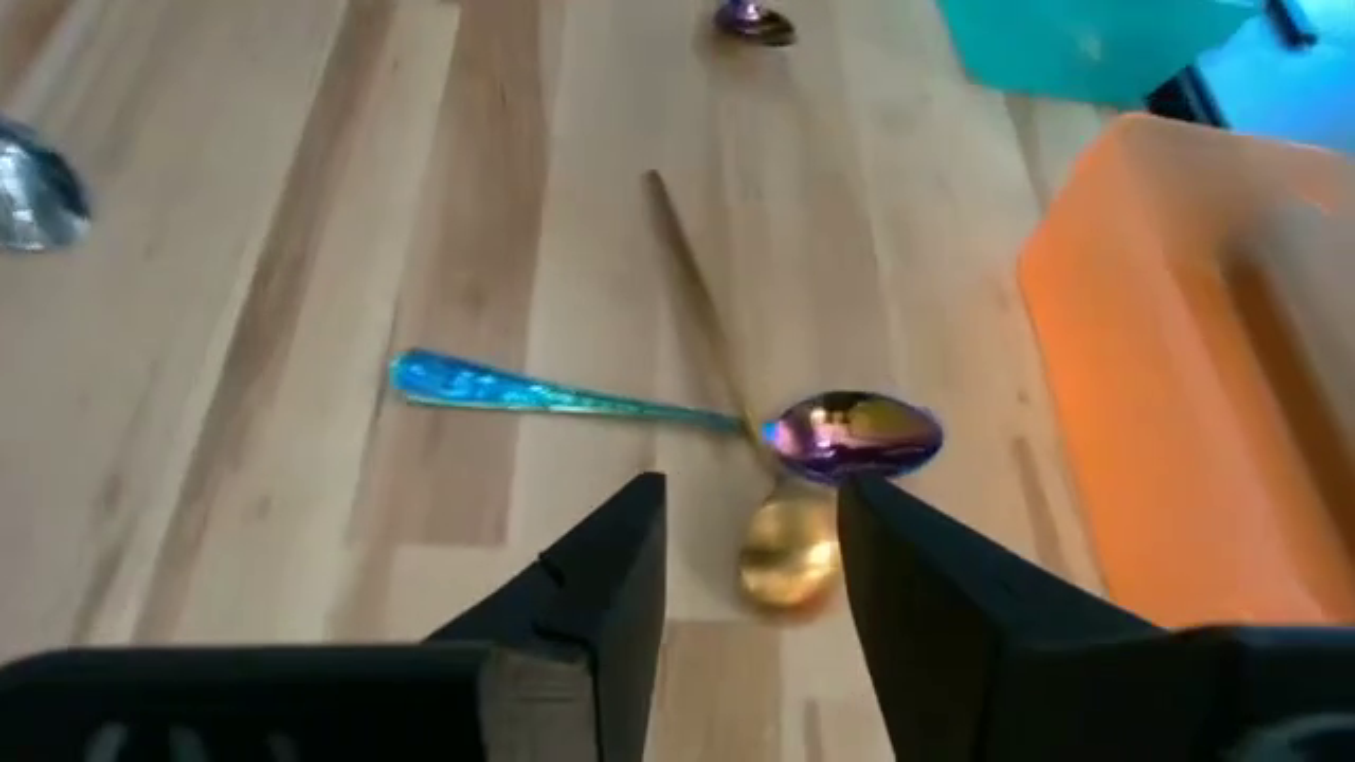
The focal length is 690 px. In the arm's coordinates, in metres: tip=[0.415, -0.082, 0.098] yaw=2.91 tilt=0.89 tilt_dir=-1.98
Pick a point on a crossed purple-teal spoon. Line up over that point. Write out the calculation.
Crossed purple-teal spoon: pixel (676, 413)
Where the gripper would land: (645, 621)
Error right in the picture ≈ 0.007 m
Error up in the picture ≈ 0.066 m
Picture right, in the arm's axes = (cos(yaw), sin(yaw)) = (cos(2.91), sin(2.91)) = (-0.973, 0.230)
Picture up, in the arm's axes = (-sin(yaw), cos(yaw)) = (-0.230, -0.973)
Move = error right · picture right + error up · picture up = 0.007 · (-0.973, 0.230) + 0.066 · (-0.230, -0.973) = (-0.022, -0.063) m
New position = tip + move = (0.415, -0.082) + (-0.022, -0.063) = (0.393, -0.145) m
Length of the move = √((-0.022)² + (-0.063)²) = 0.067 m
Already lined up (within 0.02 m)? 0.067 ≥ 0.02, so no
